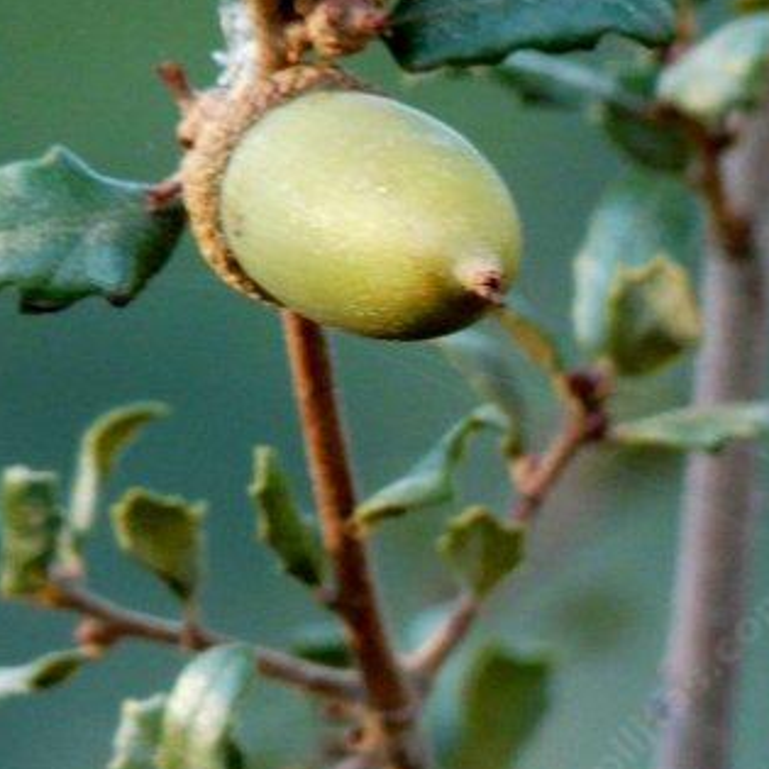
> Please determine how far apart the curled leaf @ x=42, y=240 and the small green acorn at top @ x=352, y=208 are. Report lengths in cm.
About 2.8 centimetres
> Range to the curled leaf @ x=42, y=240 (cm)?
About 26.1 centimetres
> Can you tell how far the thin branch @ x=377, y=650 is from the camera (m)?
About 0.286 metres
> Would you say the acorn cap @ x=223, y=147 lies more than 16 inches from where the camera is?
No
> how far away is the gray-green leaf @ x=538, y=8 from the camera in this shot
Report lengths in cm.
About 26.3 centimetres
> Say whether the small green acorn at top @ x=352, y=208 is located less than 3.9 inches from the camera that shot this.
No
